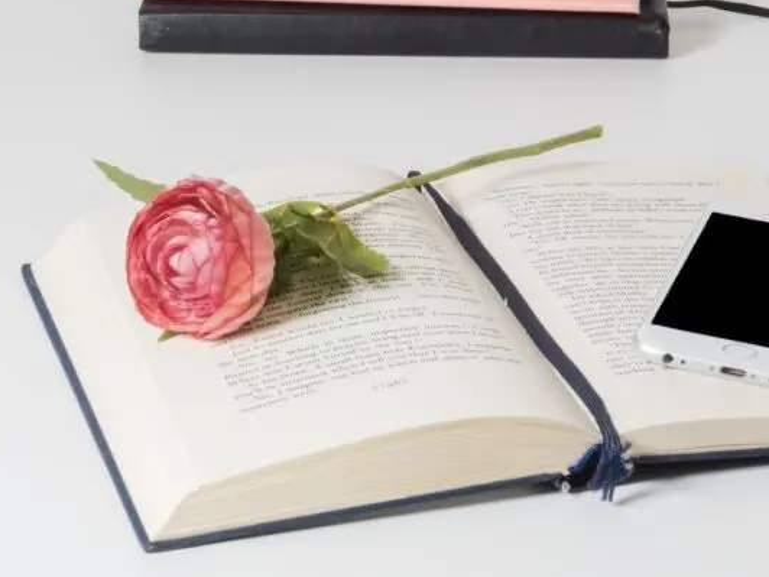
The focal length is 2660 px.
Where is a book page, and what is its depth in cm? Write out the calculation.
Position in the image: (340, 344)
Edges: (62, 331), (526, 336)
Apparent size = sqrt((526 - 62)^2 + (336 - 331)^2) = 464 px
Actual size ≈ 14.1 cm
Depth = focal length * actual size / apparent size = 2660 * 14.1 / 464 = 80.8 cm
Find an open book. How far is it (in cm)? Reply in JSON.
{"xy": [451, 355], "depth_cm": 81.2}
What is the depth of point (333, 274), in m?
0.854
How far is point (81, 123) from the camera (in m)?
1.024
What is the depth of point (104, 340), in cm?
83.1
